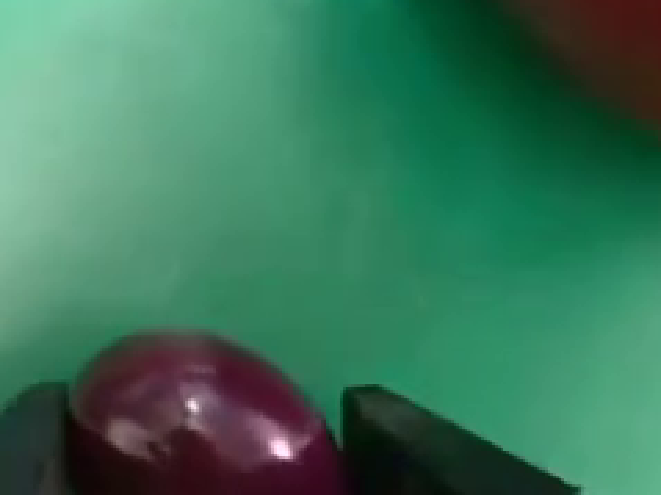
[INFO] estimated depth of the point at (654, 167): 141 mm
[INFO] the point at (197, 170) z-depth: 118 mm
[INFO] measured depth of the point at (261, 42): 124 mm
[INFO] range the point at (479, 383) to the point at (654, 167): 42 mm
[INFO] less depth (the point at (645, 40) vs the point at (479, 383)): The point at (645, 40)
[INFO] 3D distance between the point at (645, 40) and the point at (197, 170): 53 mm
